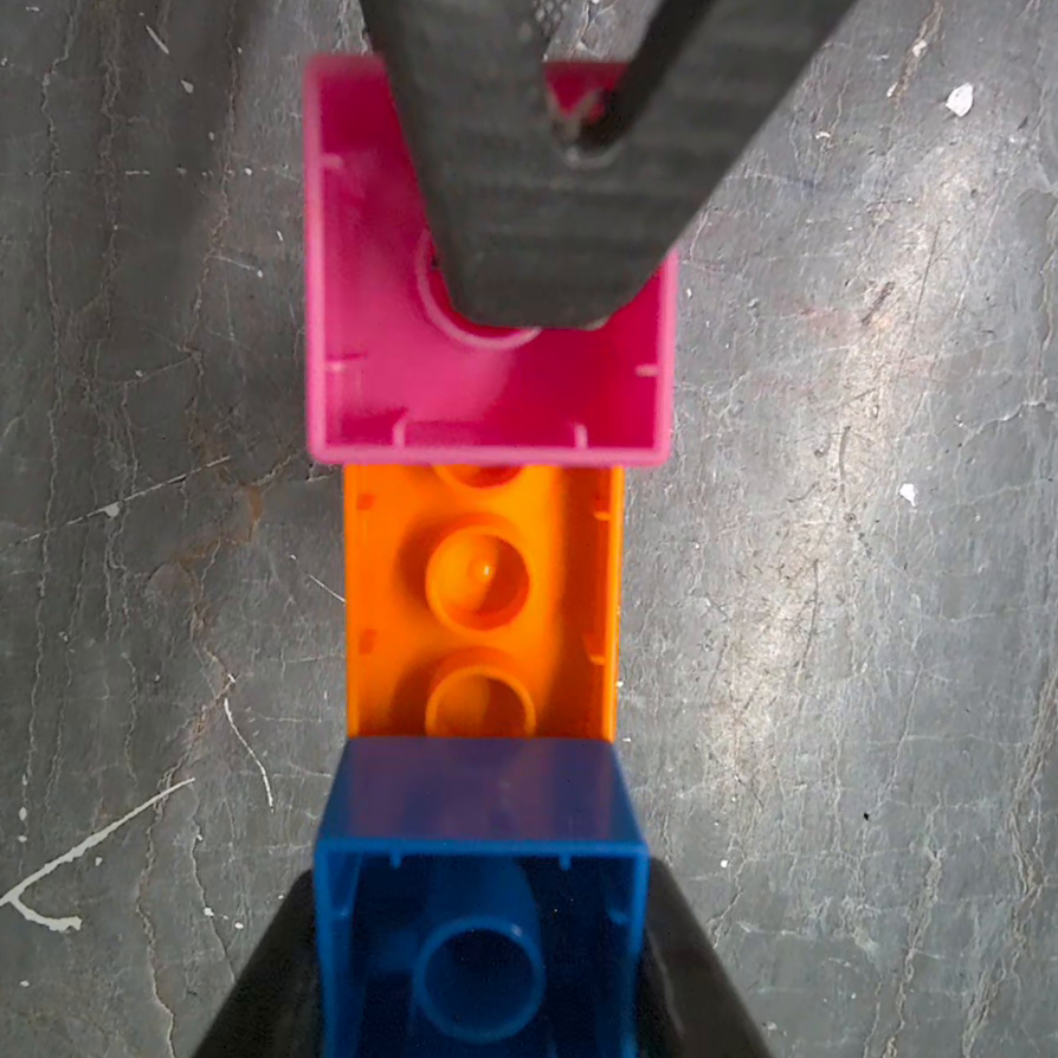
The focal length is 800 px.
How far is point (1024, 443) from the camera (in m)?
0.220
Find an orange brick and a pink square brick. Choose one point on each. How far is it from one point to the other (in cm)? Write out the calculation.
Orange brick: at (485, 553), depth ≈ 9.8 cm
Pink square brick: at (430, 386), depth ≈ 8.4 cm
Offset in the image plane ≈ 1.9 cm
Depth offset = 9.8 − 8.4 = 1.4 cm
Straight-line distance = √(offset in the image plane² + depth offset²) = √(1.9² + 1.4²) = 2.4 cm
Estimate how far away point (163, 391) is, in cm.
21.7
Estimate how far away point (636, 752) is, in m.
0.230
